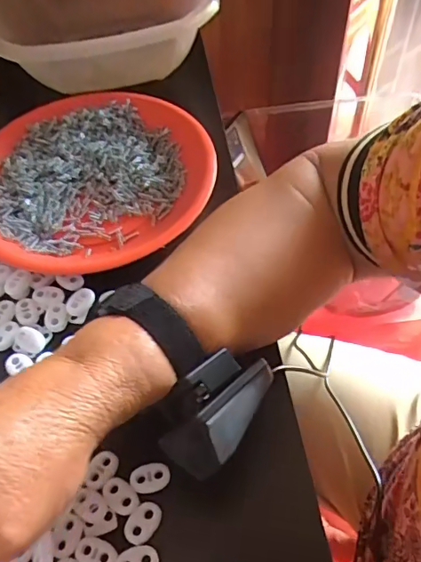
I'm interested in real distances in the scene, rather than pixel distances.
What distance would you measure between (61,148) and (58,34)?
0.174 metres

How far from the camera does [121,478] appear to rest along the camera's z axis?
0.899 ft

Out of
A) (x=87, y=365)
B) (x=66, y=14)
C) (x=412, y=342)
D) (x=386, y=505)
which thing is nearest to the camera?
(x=87, y=365)

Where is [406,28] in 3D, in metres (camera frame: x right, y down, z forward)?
(0.272, -0.351, 0.732)

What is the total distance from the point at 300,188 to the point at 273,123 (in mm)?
460

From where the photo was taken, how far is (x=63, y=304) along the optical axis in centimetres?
34.5

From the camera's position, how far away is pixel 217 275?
0.869 feet

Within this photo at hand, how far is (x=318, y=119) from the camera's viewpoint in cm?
73.3

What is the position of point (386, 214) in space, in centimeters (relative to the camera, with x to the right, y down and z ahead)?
(9.2, -3.4, 26.8)

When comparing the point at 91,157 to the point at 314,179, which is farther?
the point at 91,157

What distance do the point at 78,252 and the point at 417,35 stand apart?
2.138ft

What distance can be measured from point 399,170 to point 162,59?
27.1 cm

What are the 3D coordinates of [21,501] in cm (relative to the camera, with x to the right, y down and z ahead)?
(-6.9, 8.0, 17.5)

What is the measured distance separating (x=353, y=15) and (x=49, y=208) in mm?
1035

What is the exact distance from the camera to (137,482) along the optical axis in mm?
273

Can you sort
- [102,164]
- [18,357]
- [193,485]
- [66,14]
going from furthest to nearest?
[66,14], [102,164], [18,357], [193,485]

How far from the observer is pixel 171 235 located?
14.01 inches

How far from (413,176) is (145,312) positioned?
0.485ft

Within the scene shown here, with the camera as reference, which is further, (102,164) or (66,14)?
(66,14)

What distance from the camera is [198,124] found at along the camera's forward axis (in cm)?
41.3

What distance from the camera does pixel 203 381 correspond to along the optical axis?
236 mm

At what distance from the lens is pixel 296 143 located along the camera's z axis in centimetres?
76.6
